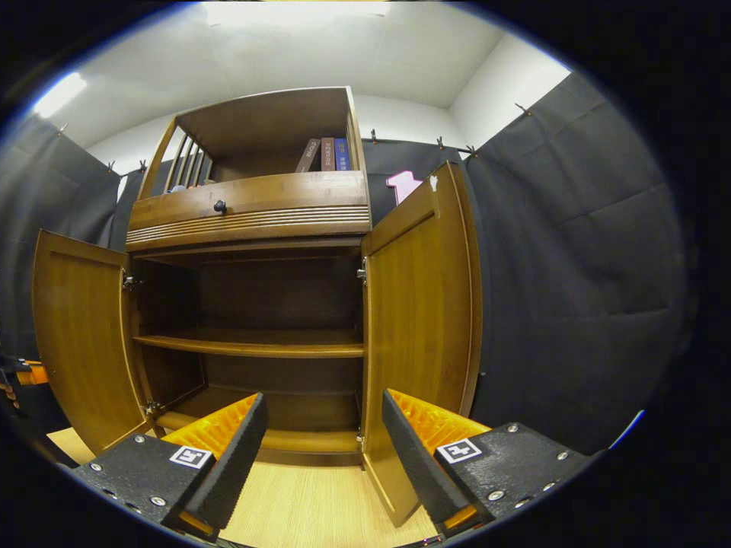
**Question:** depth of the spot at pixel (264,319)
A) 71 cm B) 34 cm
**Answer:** A)

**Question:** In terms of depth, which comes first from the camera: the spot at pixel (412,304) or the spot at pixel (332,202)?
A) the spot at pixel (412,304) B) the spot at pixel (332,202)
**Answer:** A)

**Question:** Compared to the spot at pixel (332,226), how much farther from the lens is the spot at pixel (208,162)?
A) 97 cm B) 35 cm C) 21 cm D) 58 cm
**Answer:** B)

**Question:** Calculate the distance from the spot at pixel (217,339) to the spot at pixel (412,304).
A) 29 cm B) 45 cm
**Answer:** B)

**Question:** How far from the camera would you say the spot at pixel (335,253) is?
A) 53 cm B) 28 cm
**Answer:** A)

